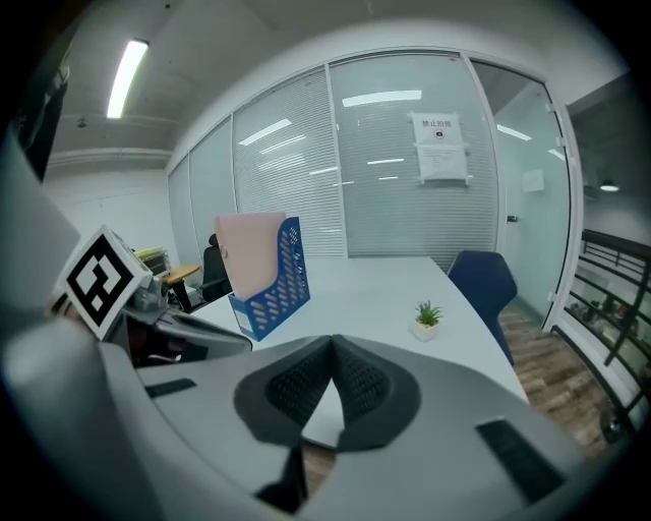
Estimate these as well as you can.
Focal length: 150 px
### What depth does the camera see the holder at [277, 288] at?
That's 42.6 cm.

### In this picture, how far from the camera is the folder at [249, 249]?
Around 35.8 cm.

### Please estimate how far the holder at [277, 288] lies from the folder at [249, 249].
Somewhere around 13.6 cm.

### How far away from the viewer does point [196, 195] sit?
I'd say 160.9 cm.

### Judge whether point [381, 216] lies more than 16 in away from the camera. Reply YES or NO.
YES

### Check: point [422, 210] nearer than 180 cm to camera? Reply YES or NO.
YES

